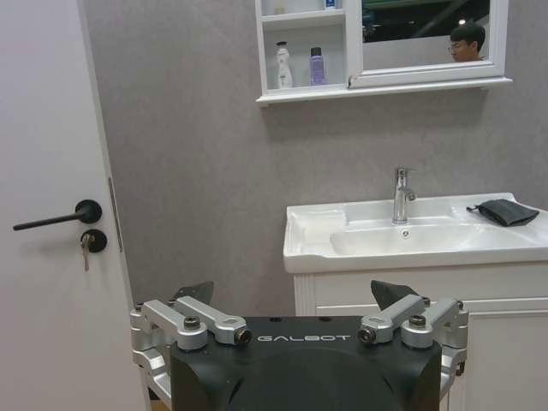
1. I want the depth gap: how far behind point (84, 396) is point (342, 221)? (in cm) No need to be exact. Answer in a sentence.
It's 41 cm farther away.
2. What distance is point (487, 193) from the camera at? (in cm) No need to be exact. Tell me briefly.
Somewhere near 122 cm.
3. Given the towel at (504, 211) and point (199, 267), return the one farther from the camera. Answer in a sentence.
The farther one is point (199, 267).
